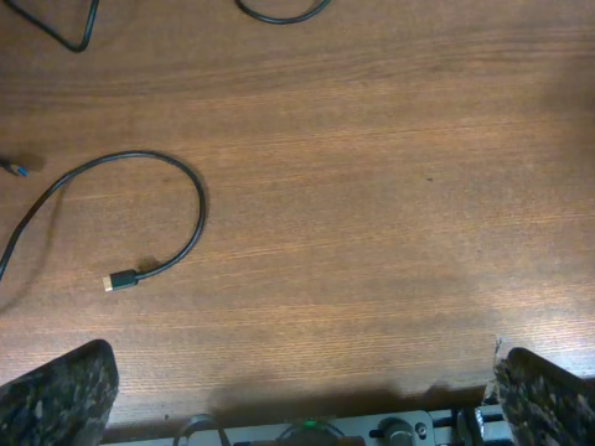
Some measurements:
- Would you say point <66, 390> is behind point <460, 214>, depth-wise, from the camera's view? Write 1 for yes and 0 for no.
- 0
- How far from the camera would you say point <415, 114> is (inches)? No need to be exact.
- about 16 inches
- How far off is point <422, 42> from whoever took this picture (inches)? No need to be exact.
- about 17 inches
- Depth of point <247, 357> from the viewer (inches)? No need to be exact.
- about 14 inches
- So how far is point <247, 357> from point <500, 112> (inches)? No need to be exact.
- about 14 inches
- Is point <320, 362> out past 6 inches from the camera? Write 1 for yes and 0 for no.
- 1
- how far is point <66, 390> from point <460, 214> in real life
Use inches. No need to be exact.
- about 14 inches
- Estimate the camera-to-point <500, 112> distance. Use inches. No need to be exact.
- about 16 inches
